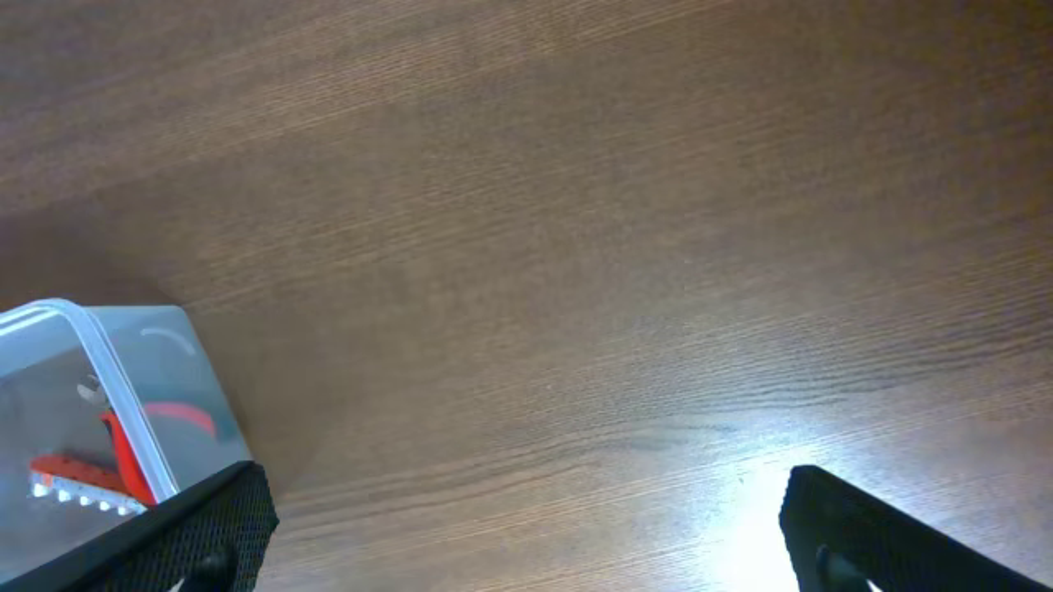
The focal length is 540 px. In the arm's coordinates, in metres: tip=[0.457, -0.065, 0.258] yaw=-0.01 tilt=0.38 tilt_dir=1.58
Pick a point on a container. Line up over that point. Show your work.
Container: pixel (119, 352)
Where the gripper would land: (526, 326)
Gap right in the image ≈ -0.215 m
Gap up in the image ≈ -0.007 m
Image right, in the arm's axes = (cos(yaw), sin(yaw)) = (cos(-0.01), sin(-0.01)) = (1.000, -0.010)
Image up, in the arm's axes = (-sin(yaw), cos(yaw)) = (0.010, 1.000)
Move = gap right × image right + gap up × image up = -0.215 × (1.000, -0.010) + (-0.007) × (0.010, 1.000) = (-0.215, -0.005) m
New position = tip + move = (0.457, -0.065) + (-0.215, -0.005) = (0.242, -0.070) m
Length of the move = √((-0.215)² + (-0.005)²) = 0.215 m
Lined up already (within 0.02 m)? 0.215 ≥ 0.02, so no
